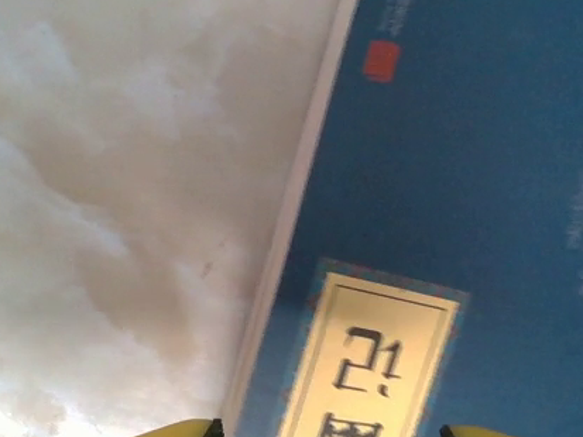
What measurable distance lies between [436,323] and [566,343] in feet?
0.112

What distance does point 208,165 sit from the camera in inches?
4.38

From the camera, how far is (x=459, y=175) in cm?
11.1

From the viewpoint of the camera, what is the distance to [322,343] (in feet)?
0.363

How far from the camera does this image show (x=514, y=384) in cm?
12.2

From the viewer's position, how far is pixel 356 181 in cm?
10.7

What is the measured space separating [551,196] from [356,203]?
44 mm

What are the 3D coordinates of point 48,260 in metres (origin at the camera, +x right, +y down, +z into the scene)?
(-0.046, 0.008, 0.108)

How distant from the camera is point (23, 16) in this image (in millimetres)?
101

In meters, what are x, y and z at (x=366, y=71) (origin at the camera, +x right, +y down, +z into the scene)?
(0.014, -0.027, 0.105)

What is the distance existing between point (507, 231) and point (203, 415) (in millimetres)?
76

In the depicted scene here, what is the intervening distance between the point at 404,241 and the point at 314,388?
1.38 inches

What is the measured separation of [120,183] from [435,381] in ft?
0.252

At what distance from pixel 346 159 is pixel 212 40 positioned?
0.111ft

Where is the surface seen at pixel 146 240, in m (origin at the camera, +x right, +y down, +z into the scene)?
(-0.028, 0.004, 0.111)

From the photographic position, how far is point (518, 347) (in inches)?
4.73

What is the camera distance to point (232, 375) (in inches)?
4.68

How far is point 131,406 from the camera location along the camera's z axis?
11.6 centimetres
